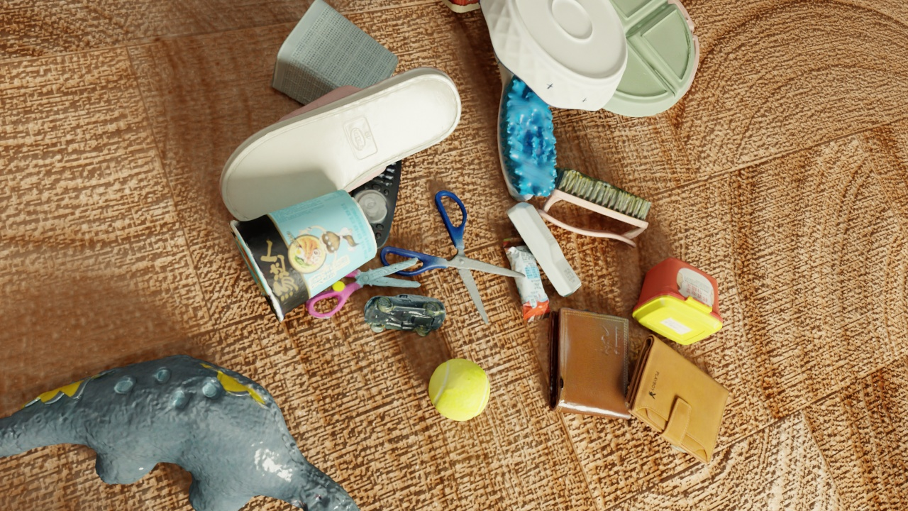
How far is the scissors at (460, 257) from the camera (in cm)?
75.1
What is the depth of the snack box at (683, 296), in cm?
80.5
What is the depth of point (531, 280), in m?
0.763
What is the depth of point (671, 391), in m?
0.766
